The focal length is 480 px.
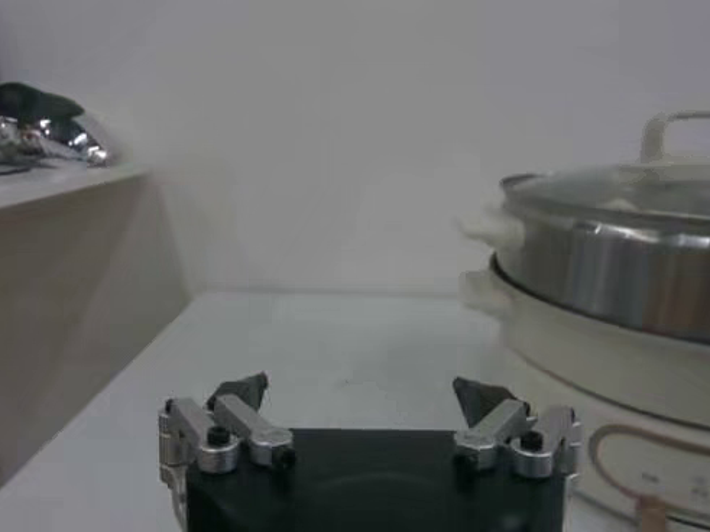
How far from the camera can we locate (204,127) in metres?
0.718

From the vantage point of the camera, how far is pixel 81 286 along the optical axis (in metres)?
0.803

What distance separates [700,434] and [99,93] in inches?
32.32

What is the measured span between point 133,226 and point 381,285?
41.5cm

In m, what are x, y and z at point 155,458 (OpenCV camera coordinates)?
(-0.176, 0.170, 0.411)

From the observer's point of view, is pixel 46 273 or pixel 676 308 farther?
pixel 46 273

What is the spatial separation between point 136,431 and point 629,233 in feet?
1.448

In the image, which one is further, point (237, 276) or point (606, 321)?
point (237, 276)

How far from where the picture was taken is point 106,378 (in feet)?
2.806

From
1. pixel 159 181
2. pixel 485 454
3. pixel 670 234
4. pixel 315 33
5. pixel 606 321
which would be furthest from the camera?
pixel 159 181

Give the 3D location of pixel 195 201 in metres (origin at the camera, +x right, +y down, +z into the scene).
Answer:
(-0.254, -0.102, 0.750)

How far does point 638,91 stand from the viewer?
661 millimetres

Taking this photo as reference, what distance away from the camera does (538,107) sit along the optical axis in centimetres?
67.9

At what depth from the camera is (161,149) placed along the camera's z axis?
0.731 meters

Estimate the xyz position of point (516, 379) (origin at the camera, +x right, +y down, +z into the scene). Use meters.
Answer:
(0.133, 0.093, 0.394)

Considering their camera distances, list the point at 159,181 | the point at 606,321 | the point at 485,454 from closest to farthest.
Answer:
the point at 485,454 < the point at 606,321 < the point at 159,181

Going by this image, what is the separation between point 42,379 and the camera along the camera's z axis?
33.98 inches

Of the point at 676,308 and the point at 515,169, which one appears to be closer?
the point at 676,308

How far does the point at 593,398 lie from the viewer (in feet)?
1.083

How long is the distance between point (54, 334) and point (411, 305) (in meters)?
0.637

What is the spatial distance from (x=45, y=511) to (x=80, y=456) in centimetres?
6.0

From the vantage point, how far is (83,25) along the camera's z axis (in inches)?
27.11

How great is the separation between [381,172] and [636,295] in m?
0.475
